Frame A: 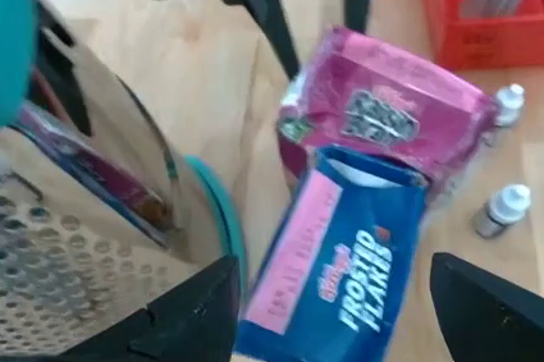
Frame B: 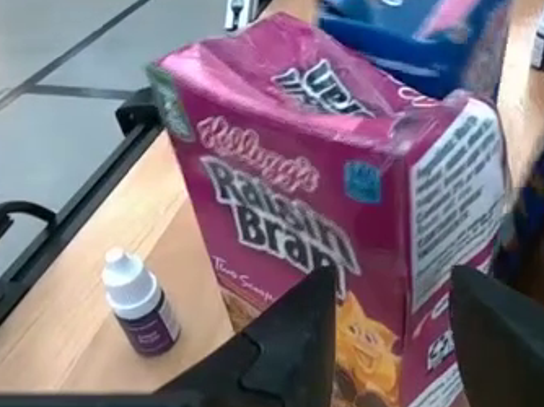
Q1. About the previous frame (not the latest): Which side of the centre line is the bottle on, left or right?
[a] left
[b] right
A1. [b] right

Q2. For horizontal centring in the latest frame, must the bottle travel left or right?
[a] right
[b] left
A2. [a] right

